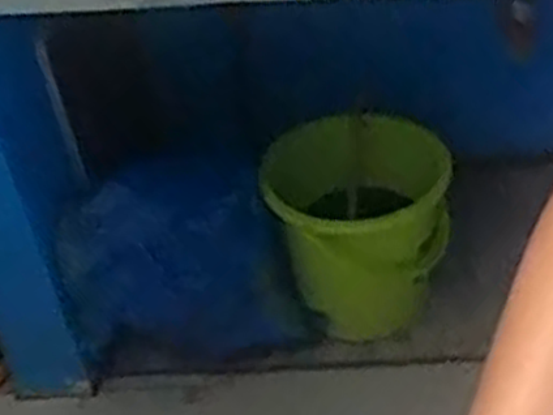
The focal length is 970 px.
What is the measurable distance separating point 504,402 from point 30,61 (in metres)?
1.14

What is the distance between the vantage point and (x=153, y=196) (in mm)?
1650

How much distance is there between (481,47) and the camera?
1650 mm

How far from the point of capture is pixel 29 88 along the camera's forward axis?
4.756 ft

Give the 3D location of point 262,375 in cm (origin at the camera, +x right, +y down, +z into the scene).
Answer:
(-2.4, 30.6, 177.5)

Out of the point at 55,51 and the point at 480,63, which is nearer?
the point at 55,51

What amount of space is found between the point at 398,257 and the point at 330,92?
1.091 feet

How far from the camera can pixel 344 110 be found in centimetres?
174.7

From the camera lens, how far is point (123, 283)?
5.419 feet

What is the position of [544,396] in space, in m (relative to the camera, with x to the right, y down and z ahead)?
(0.115, 0.081, 0.408)

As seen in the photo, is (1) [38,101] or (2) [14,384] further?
(2) [14,384]

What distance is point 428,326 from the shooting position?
1723 mm

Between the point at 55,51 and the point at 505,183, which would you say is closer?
the point at 55,51

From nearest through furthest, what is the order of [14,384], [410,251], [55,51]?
[55,51], [410,251], [14,384]

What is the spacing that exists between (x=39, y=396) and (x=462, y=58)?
959 mm

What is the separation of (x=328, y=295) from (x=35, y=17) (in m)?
0.72

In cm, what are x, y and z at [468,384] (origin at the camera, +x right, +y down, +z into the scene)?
(31.9, 29.4, 158.8)

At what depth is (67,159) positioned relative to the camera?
1555mm

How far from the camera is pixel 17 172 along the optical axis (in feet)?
5.02

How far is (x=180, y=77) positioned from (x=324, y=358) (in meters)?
0.56

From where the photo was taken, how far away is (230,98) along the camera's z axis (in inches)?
65.43

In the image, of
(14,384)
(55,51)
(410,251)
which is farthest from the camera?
(14,384)

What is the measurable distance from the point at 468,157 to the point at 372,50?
260 millimetres
